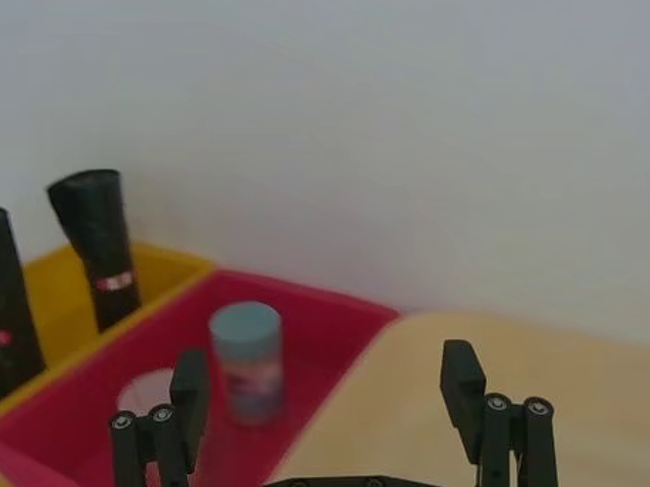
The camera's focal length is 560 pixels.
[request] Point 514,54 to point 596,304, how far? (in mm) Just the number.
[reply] 168
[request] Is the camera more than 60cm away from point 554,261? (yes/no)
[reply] No
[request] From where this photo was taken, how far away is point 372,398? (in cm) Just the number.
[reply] 37.4
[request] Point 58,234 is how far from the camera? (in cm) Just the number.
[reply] 61.8
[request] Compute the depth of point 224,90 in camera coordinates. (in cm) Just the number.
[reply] 43.9
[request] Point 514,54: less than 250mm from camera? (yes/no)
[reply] No
